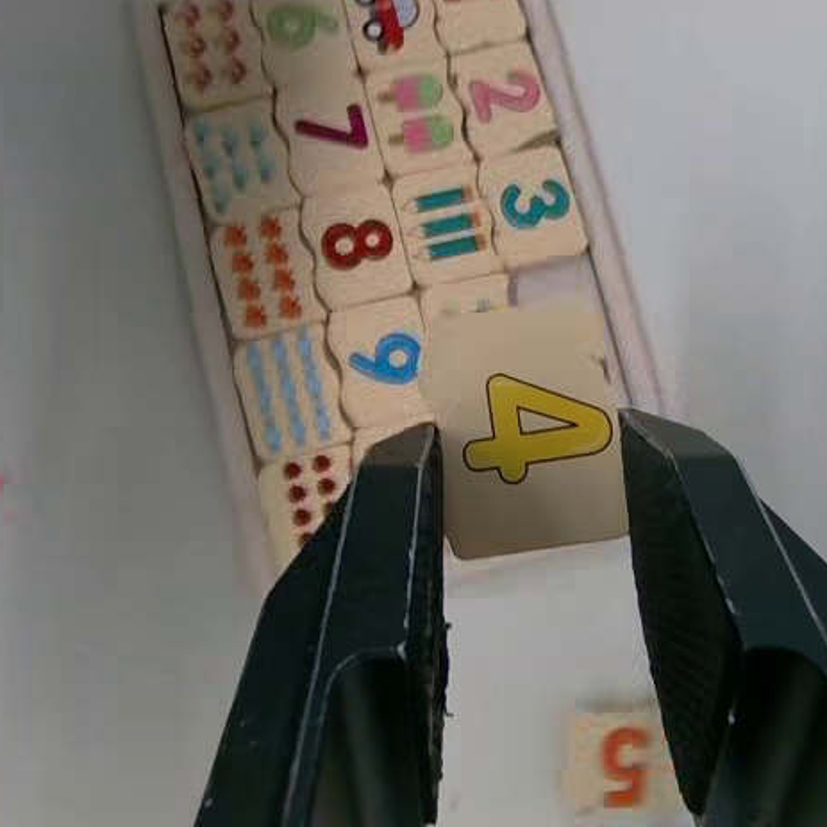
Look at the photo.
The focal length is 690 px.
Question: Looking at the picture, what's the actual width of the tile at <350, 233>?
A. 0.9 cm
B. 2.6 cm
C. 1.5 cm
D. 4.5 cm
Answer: B. 2.6 cm

